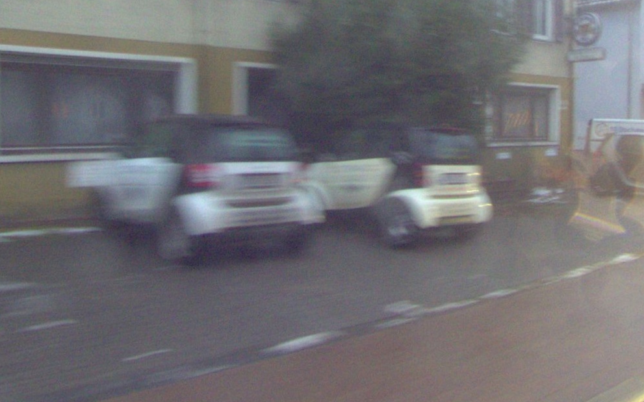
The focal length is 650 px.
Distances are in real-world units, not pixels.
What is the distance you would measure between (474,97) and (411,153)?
3.02 metres

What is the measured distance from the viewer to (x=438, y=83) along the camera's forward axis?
11047 mm

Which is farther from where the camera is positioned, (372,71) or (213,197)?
(372,71)

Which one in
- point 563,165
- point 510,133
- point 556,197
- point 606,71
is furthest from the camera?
point 606,71

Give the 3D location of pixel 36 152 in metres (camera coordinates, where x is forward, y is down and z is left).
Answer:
(9.43, -0.68, 4.21)

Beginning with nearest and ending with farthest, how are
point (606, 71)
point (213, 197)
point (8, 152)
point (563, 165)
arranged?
1. point (213, 197)
2. point (8, 152)
3. point (563, 165)
4. point (606, 71)

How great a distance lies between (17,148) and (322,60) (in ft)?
16.2

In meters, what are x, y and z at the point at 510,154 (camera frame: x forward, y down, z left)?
(16.59, -1.17, -4.84)

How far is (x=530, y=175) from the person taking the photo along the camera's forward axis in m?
17.2

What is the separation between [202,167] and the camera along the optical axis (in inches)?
254

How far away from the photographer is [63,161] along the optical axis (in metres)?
9.61

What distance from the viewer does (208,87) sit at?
1094 centimetres

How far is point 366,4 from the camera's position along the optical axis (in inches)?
407

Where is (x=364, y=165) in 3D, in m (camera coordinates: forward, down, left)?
(8.61, -0.46, -0.57)

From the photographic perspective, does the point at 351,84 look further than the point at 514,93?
No

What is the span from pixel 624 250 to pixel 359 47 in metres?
4.79

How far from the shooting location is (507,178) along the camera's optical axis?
1397 centimetres

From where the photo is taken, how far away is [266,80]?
39.6ft

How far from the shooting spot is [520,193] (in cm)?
1371

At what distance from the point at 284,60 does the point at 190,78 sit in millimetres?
1826

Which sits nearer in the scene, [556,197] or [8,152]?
[8,152]

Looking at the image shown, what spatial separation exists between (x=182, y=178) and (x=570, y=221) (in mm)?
6892

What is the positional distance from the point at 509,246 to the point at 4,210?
690 cm
